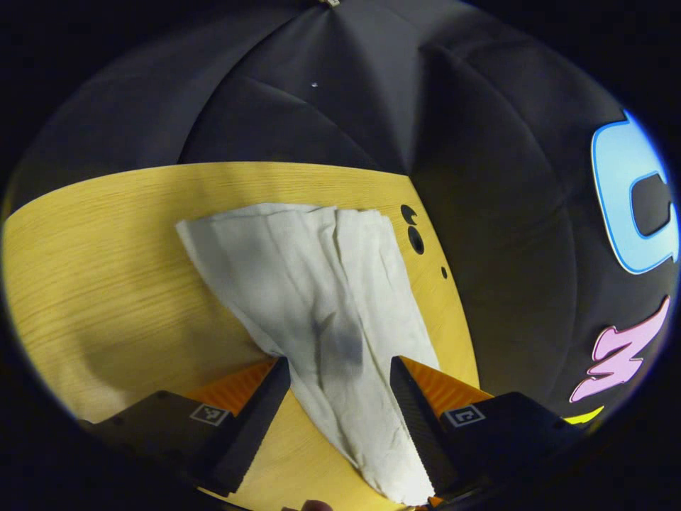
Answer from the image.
The camera is separated from the trousers located at [319, 297] by 17.3 cm.
From the viewpoint of this photo, point [200, 209] is 13.1 cm away.
Point [200, 165] is at a depth of 13.5 cm.
Between point [385, 356] and point [479, 304], the one lying at greater depth is point [479, 304].
